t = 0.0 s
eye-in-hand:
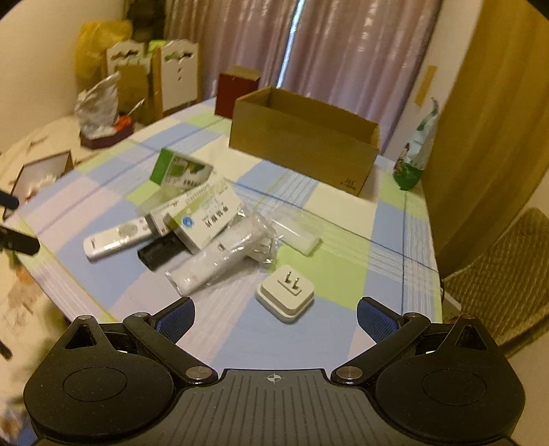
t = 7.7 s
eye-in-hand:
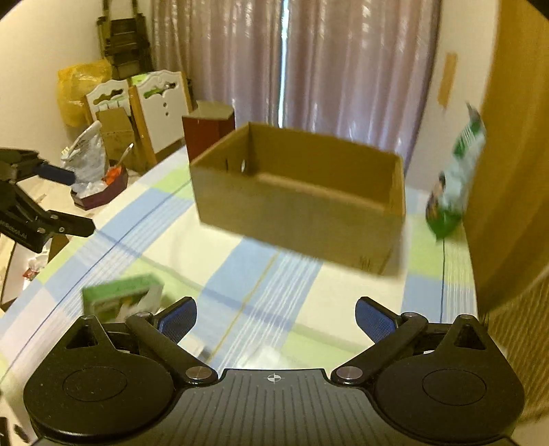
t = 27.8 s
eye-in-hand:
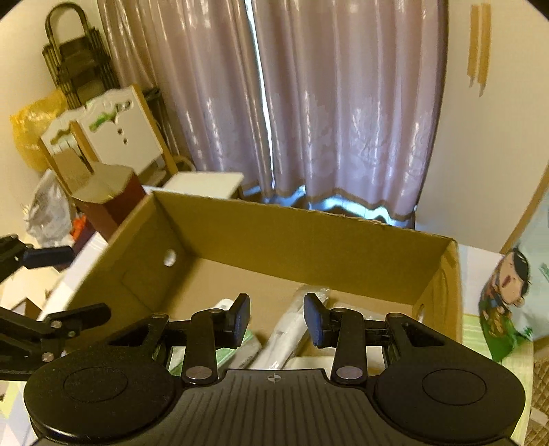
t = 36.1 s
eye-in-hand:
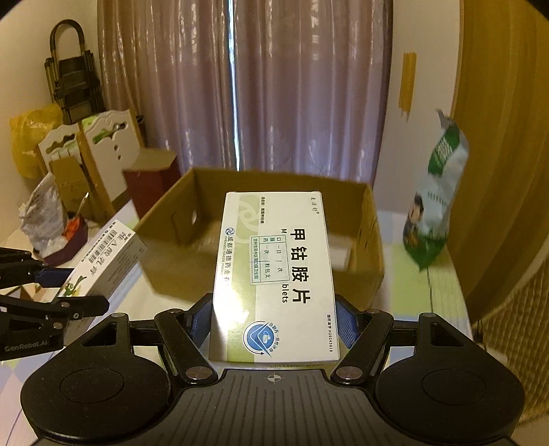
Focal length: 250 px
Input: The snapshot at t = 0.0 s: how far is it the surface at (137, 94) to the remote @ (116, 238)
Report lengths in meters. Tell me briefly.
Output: Straight-line distance, the surface at (137, 94) to the remote @ (116, 238): 1.18 m.
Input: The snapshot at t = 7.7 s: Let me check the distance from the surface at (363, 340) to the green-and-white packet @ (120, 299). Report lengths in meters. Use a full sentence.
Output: Measured in 3D, the distance from the surface at (363, 340) to the green-and-white packet @ (120, 299) is 0.32 m.
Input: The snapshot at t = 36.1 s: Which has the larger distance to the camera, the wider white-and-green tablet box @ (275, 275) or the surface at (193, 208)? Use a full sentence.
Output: Of the wider white-and-green tablet box @ (275, 275) and the surface at (193, 208), the more distant from the viewpoint is the surface at (193, 208).
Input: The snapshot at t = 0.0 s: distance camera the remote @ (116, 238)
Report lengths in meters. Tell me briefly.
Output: The camera is separated from the remote @ (116, 238) by 0.33 m.
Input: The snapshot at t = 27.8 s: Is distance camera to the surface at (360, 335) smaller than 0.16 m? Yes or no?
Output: Yes.
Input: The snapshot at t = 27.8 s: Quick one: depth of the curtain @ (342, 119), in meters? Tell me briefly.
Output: The camera is separated from the curtain @ (342, 119) by 1.10 m.
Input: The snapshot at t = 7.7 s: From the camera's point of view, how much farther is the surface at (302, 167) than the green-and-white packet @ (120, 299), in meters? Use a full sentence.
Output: Compared with the green-and-white packet @ (120, 299), the surface at (302, 167) is farther from the lens by 0.29 m.
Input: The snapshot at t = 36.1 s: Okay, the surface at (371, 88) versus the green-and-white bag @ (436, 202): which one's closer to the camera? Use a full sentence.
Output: Of the surface at (371, 88) and the green-and-white bag @ (436, 202), the shallower in depth is the green-and-white bag @ (436, 202).
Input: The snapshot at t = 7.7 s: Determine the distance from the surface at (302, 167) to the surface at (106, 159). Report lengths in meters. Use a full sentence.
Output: The surface at (302, 167) and the surface at (106, 159) are 1.04 m apart.
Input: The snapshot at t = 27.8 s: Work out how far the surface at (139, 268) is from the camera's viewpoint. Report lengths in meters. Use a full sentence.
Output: Looking through the camera, the surface at (139, 268) is about 0.28 m away.
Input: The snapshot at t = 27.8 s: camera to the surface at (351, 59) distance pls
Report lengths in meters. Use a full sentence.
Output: From the lens, the surface at (351, 59) is about 0.85 m away.
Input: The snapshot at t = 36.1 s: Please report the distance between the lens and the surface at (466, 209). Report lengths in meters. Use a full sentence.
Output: Judging by eye, the surface at (466, 209) is 0.52 m from the camera.
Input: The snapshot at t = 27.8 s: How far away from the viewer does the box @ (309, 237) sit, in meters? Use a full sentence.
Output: The distance between the lens and the box @ (309, 237) is 0.24 m.
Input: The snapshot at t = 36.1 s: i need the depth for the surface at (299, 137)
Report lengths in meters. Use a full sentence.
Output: Along the camera's viewing axis, the surface at (299, 137) is 1.37 m out.
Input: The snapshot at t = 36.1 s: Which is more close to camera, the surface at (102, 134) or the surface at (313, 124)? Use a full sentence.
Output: In the depth comparison of the surface at (102, 134) and the surface at (313, 124), the closer one is the surface at (102, 134).
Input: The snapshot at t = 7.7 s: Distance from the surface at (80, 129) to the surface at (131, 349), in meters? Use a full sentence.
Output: A straight line from the surface at (131, 349) to the surface at (80, 129) would be 1.73 m long.
